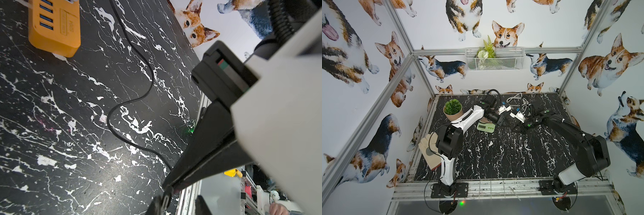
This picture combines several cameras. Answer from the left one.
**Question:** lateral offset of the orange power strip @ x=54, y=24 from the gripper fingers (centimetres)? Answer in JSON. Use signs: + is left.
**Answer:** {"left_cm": 16.1}

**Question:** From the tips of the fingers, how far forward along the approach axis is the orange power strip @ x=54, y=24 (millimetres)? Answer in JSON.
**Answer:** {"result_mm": 155}

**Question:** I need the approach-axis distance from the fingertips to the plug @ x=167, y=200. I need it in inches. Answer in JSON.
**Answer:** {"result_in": 0.4}

